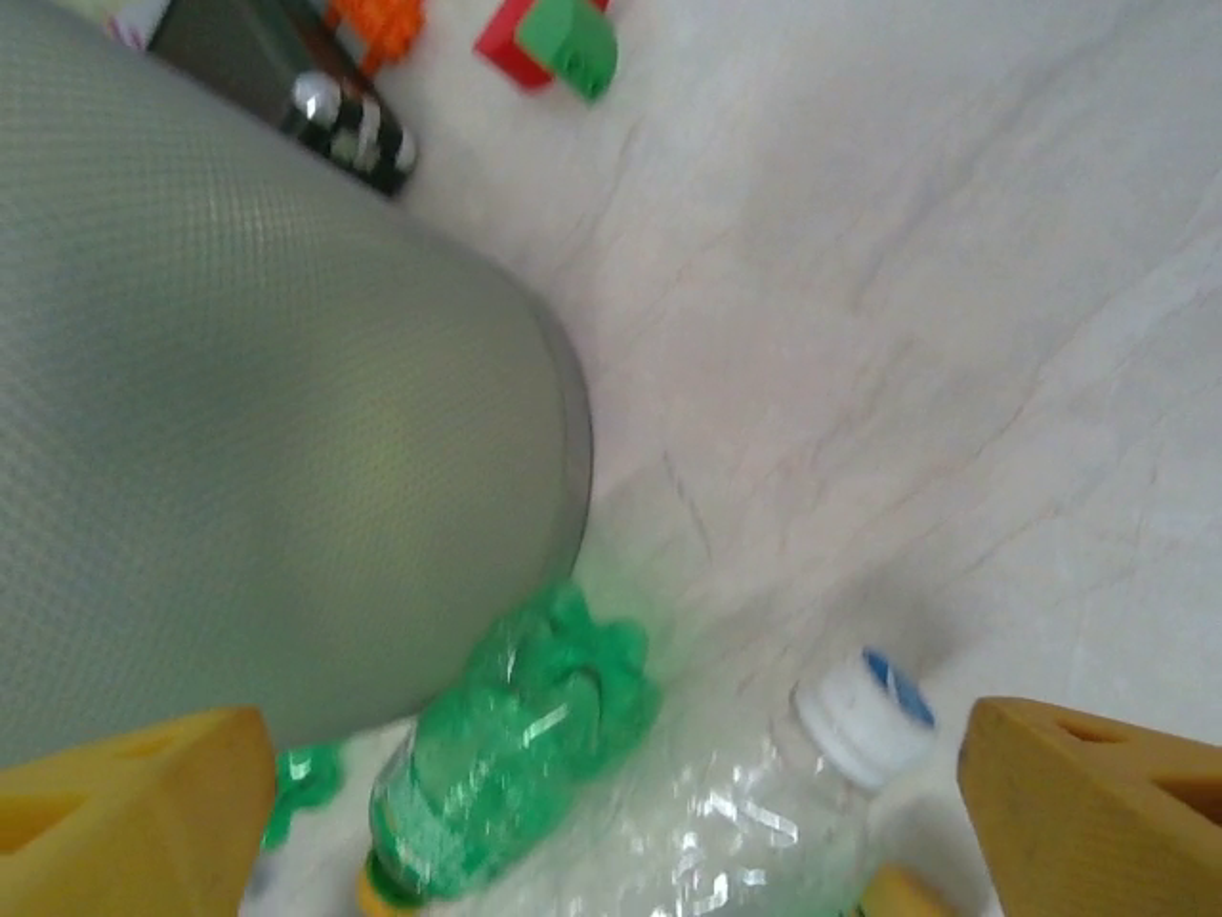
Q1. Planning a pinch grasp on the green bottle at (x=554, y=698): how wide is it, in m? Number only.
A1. 0.053

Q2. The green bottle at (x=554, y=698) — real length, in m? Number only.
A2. 0.116

